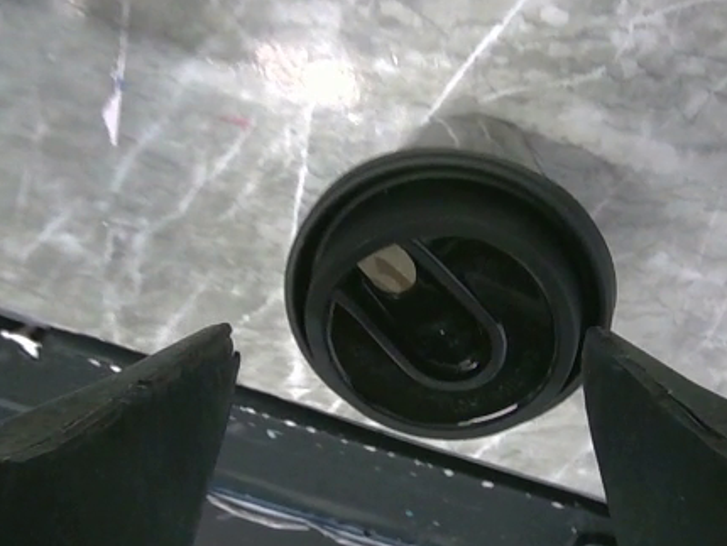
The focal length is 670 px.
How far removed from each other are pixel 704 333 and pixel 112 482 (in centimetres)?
25.2

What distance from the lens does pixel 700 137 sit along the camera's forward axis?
0.236 metres

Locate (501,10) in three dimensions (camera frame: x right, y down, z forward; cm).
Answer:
(4.9, -9.3, 23.0)

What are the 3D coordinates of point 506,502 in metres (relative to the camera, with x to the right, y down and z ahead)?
(0.073, 0.118, 0.336)

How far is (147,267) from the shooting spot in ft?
1.025

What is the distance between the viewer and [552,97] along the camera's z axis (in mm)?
240

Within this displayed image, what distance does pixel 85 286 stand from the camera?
12.76 inches

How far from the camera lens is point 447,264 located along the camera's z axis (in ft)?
0.540

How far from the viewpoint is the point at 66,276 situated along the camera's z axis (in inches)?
12.74

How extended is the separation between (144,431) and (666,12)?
212mm

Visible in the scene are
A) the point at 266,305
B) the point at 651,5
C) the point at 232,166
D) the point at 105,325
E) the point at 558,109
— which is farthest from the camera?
the point at 105,325

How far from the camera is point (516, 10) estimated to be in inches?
9.02

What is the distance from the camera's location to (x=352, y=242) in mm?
165

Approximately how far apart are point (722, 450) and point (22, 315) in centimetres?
33.6

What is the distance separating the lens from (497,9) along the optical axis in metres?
0.230

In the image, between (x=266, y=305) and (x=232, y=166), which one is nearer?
(x=232, y=166)

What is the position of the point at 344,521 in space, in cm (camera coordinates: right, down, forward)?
(-1.0, 13.4, 36.2)

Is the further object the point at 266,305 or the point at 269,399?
the point at 269,399

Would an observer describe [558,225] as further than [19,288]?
No

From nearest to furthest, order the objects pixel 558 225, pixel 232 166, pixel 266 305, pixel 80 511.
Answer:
pixel 80 511 → pixel 558 225 → pixel 232 166 → pixel 266 305

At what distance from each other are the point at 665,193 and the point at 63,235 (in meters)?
0.261

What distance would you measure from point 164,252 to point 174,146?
51mm

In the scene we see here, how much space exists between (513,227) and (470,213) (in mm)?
11
